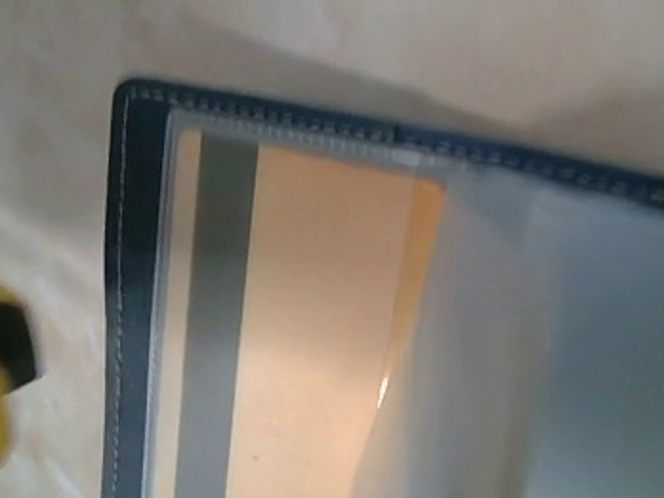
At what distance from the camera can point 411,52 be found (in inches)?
5.18

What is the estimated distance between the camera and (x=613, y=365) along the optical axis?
0.354 ft

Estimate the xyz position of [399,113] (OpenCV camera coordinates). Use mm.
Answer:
(12, -24, 135)

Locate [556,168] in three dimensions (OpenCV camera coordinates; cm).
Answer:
(3.5, -1.2, 11.4)

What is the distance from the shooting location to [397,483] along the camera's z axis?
13.5 centimetres

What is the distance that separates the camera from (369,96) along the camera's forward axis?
13.9 centimetres

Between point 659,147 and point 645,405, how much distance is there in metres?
0.04

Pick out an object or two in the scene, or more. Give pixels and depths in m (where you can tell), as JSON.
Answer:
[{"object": "slippery clear leaf", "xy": [435, 428]}, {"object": "orange card", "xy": [321, 313], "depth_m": 0.136}]

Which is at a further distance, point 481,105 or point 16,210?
point 16,210

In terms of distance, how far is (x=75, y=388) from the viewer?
21.7cm

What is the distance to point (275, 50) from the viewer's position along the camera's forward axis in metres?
0.15

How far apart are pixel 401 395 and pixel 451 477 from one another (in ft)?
0.05

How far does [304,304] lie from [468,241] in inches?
1.34

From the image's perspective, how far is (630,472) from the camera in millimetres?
107

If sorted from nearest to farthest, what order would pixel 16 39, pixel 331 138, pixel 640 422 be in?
pixel 640 422 < pixel 331 138 < pixel 16 39

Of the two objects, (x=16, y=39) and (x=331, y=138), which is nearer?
(x=331, y=138)

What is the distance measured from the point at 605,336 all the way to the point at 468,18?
0.06m

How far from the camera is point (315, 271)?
0.14 metres
